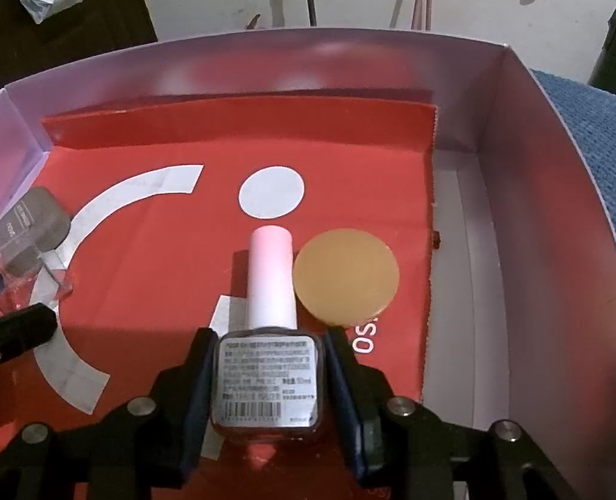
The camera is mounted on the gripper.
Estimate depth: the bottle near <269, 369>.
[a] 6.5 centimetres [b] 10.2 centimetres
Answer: [b] 10.2 centimetres
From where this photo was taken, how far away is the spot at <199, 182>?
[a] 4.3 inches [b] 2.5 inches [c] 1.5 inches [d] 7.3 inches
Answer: [d] 7.3 inches
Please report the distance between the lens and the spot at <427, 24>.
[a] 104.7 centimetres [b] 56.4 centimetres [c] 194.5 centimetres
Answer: [a] 104.7 centimetres
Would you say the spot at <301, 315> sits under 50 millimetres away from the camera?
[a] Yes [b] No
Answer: [b] No
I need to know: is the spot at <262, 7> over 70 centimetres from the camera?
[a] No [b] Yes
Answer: [b] Yes
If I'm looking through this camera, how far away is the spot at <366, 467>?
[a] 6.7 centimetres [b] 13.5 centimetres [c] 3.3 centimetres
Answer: [a] 6.7 centimetres
